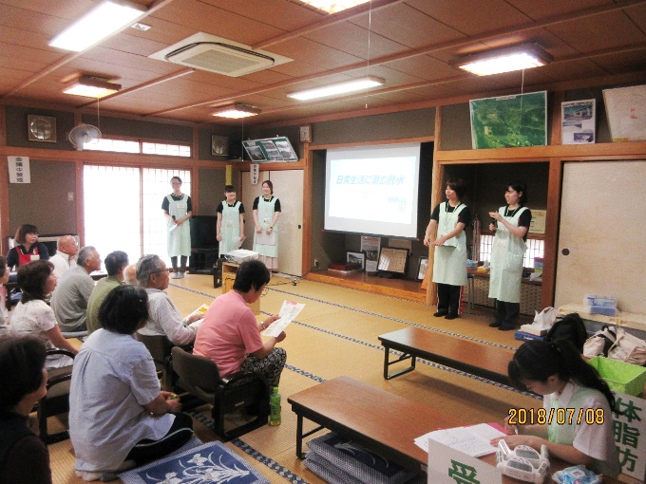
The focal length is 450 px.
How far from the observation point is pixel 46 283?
2.55 meters

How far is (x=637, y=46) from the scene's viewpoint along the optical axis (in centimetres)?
336

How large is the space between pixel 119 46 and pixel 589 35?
355cm

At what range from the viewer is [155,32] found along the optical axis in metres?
3.29

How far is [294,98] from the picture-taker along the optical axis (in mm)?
5570

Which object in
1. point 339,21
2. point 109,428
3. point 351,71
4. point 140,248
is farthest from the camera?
point 140,248

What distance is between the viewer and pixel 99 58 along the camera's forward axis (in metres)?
4.02

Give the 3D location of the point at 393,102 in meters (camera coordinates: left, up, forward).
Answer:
(-0.89, 1.76, 5.68)

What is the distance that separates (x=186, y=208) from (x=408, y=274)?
3610 mm

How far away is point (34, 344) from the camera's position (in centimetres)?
129

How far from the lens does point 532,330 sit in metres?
4.21

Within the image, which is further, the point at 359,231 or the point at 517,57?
the point at 359,231

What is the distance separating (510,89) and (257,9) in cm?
309

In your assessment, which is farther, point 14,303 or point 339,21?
point 14,303

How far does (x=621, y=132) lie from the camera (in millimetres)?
4047

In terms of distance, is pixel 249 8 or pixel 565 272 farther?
pixel 565 272

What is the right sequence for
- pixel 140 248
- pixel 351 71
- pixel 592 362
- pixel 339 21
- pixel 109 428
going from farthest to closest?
pixel 140 248, pixel 351 71, pixel 339 21, pixel 592 362, pixel 109 428

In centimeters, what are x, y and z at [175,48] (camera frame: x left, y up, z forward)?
(118, 154, 361)

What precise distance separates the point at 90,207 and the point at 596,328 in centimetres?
675

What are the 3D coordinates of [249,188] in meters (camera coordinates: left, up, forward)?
(1.35, 0.98, 8.30)

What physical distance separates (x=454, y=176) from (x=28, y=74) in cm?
489

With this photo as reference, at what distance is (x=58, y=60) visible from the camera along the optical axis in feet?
13.6

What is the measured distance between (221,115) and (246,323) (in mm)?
5061
